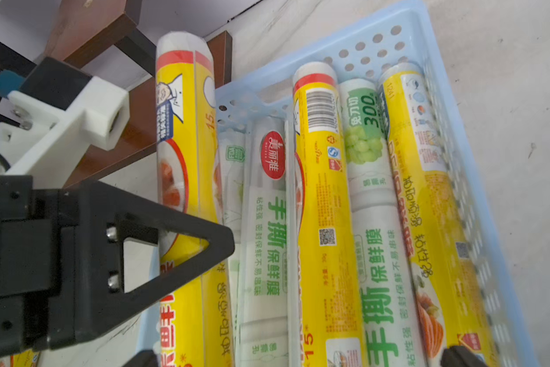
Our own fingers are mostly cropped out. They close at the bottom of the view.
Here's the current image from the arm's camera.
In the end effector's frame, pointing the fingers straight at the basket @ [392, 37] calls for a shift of 76 millimetres right and 88 millimetres up.
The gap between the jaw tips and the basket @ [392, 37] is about 242 millimetres.
